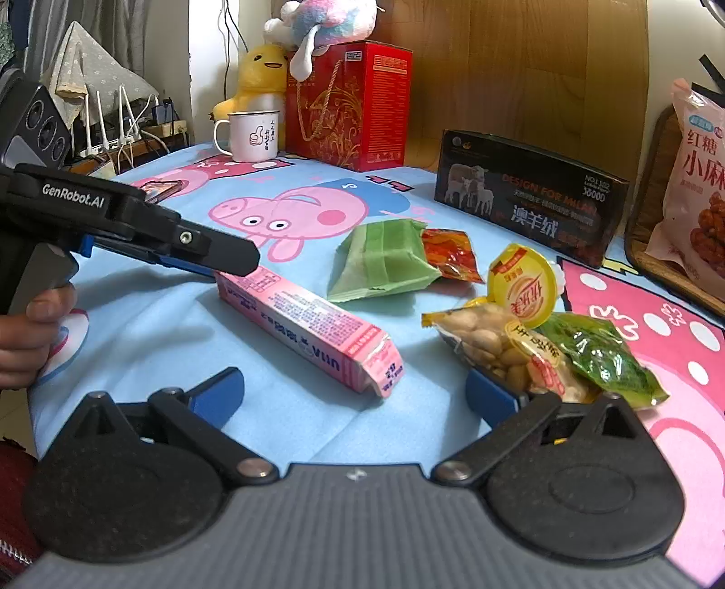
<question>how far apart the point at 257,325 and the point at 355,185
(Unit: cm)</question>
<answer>About 26.6 cm.</answer>
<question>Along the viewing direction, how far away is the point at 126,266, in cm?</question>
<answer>23.7 cm.</answer>
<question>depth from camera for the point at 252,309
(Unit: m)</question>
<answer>About 0.179 m from the camera.</answer>
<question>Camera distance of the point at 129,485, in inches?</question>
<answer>About 1.7 in.</answer>
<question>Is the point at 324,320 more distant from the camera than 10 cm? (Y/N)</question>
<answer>Y</answer>
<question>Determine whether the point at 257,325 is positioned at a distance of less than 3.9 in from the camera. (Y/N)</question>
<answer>N</answer>
